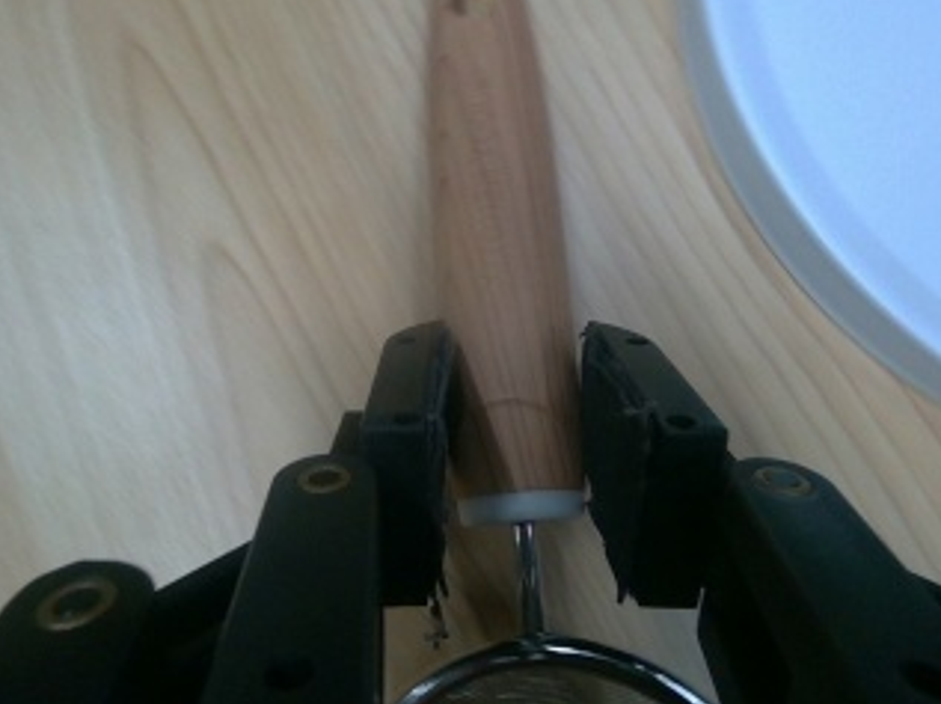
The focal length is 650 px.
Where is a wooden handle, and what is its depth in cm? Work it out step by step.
Position in the image: (497, 209)
Endpoints: (437, 261), (561, 252)
Apparent size = sqrt((561 - 437)^2 + (261 - 252)^2) = 124 px
Actual size ≈ 1.9 cm
Distance = focal length * actual size / apparent size = 650 * 1.9 / 124 = 10.0 cm
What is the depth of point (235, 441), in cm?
11.8
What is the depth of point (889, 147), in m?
0.133
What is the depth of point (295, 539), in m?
0.062
